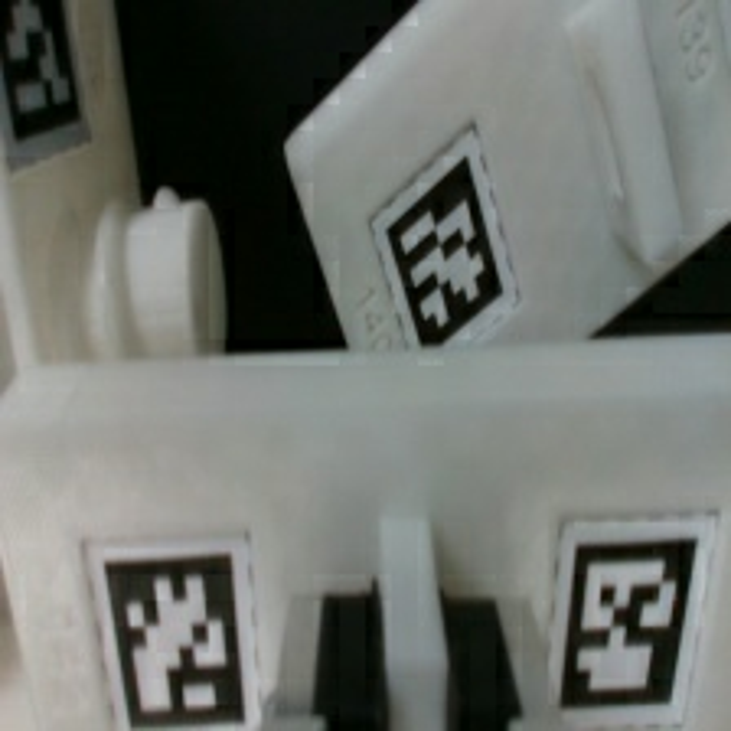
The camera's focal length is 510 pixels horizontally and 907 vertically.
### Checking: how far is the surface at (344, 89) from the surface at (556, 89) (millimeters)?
44 millimeters.

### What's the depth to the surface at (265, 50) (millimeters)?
121 millimeters.

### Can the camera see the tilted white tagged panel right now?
Yep.

